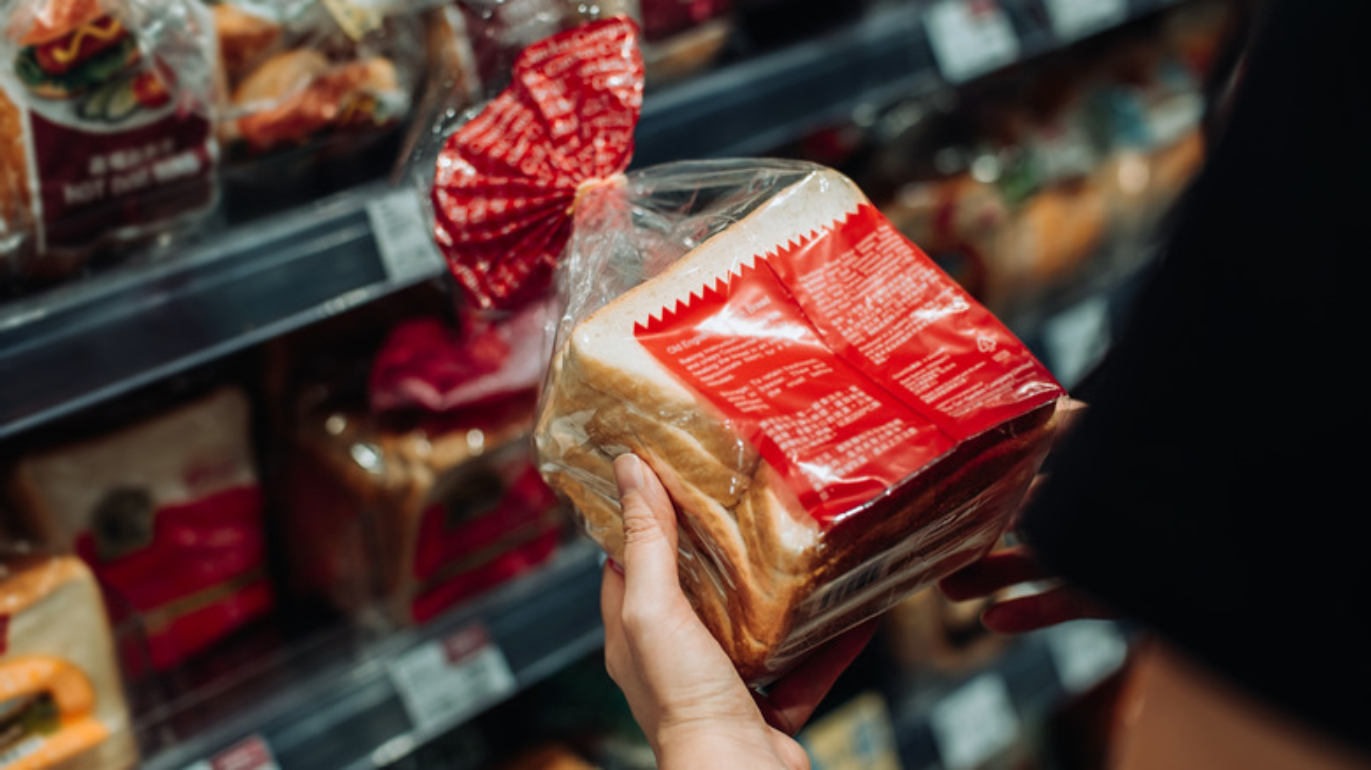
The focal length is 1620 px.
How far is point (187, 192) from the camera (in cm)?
68.3
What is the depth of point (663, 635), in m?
0.53
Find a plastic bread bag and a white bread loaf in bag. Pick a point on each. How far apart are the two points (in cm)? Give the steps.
Plastic bread bag: pixel (739, 357), depth ≈ 54.1 cm
White bread loaf in bag: pixel (728, 456), depth ≈ 52.6 cm
Gap in the image plane ≈ 3.3 cm
Depth gap = 54.1 − 52.6 = 1.5 cm
Straight-line distance = √(gap in the image plane² + depth gap²) = √(3.3² + 1.5²) = 3.6 cm
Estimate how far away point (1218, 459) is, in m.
0.43
